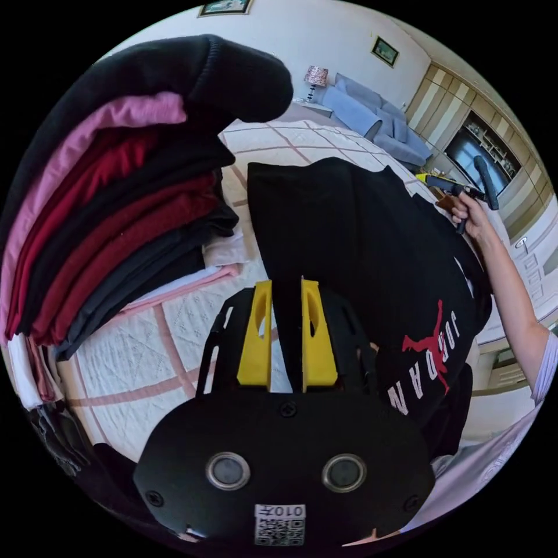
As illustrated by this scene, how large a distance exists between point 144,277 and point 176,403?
0.394 feet

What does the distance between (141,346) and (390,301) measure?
299 millimetres

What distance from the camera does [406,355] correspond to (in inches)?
6.36

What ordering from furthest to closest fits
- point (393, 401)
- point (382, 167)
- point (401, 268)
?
1. point (382, 167)
2. point (401, 268)
3. point (393, 401)

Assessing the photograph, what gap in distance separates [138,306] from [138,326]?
23mm

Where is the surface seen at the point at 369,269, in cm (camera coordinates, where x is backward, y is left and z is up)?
(-19.3, -11.4, 2.0)

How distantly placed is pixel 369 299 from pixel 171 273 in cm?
21.2

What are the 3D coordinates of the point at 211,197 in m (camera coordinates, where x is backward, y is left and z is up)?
(-0.099, 0.049, 0.061)

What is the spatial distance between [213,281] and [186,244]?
0.063 meters

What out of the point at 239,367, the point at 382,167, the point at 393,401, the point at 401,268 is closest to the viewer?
the point at 239,367

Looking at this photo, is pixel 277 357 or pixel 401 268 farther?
pixel 401 268

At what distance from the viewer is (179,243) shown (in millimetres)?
106

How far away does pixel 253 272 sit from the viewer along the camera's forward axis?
0.179 meters

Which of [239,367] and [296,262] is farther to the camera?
[296,262]

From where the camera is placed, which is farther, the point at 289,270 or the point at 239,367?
the point at 289,270

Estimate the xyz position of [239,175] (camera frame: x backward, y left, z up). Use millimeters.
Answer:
(-247, 73, 193)

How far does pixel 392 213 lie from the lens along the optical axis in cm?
25.1

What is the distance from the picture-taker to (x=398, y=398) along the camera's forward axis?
13.9 centimetres

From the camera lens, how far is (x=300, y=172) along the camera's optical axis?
0.829ft

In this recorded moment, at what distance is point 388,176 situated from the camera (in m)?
0.327

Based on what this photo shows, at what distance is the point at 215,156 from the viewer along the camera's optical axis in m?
0.070

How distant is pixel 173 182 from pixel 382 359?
0.244 meters

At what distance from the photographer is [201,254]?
133mm
